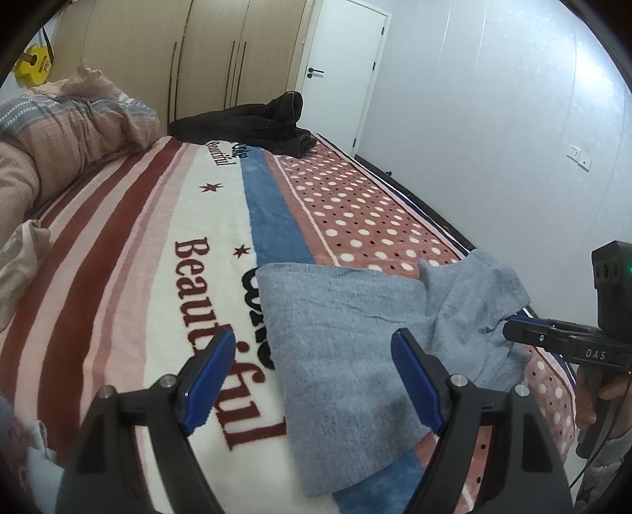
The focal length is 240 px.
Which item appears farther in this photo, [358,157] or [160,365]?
[358,157]

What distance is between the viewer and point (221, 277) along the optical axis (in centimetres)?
28.1

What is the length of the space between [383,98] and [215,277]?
264.4 centimetres

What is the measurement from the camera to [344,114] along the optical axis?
2.299 meters

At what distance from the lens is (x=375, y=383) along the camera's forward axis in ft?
0.434

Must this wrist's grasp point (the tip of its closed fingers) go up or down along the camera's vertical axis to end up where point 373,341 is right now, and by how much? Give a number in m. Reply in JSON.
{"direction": "down", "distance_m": 0.021}

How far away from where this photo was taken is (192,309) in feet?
0.774

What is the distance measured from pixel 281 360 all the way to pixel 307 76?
2.601 meters

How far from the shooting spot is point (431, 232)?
469 millimetres

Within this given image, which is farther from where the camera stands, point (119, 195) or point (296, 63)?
point (296, 63)

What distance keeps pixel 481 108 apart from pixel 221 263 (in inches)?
74.85

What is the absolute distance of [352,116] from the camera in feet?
7.694

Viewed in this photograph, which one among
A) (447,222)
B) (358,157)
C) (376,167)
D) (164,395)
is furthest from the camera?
(358,157)

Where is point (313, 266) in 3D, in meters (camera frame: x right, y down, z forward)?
(0.000, 0.000, 0.234)

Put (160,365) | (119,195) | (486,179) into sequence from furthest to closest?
(486,179), (119,195), (160,365)

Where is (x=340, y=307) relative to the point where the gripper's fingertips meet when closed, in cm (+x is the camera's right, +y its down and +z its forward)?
(2.2, -0.1, 6.8)

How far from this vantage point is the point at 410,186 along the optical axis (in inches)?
78.85

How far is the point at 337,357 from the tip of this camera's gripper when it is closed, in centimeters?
3.5

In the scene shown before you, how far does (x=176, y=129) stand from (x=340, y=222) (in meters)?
0.879

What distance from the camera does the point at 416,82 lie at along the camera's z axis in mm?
1578

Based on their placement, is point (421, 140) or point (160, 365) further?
point (421, 140)

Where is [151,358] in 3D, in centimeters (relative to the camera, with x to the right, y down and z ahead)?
(-15.4, 8.7, 18.0)

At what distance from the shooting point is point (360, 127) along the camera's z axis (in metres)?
2.468

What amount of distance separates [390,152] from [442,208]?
34.04 inches

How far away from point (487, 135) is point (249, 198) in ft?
5.555

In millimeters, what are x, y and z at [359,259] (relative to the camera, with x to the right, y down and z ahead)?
(66, -10, 348)

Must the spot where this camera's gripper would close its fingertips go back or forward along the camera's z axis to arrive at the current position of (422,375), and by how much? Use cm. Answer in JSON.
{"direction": "back", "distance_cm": 5.4}
